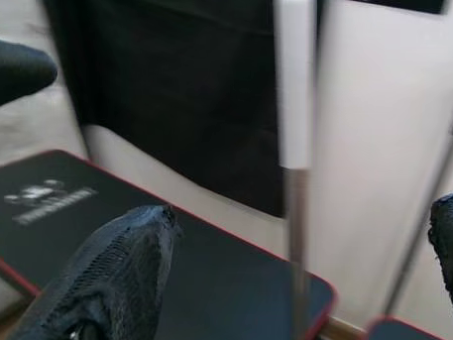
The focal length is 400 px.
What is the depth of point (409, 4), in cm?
65.2
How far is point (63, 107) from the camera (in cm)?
100.4
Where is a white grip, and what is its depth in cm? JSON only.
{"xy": [293, 3], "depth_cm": 25.0}
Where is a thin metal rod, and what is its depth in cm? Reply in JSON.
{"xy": [295, 176], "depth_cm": 30.4}
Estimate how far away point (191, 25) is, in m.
0.815
